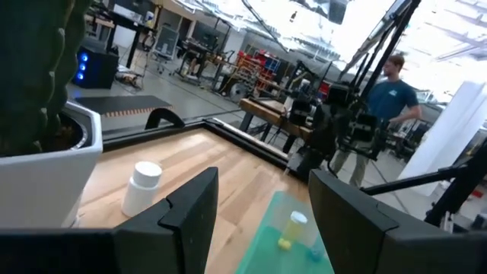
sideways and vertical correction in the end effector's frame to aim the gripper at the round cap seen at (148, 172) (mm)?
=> left: 141, down: 99
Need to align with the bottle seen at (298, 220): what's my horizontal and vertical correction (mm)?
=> right: 76, down: 205
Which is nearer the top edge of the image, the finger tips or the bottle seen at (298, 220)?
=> the finger tips
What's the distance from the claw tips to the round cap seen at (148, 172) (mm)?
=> 263
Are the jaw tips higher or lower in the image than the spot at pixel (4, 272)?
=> higher
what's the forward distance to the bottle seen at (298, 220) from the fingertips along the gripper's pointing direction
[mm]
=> 234
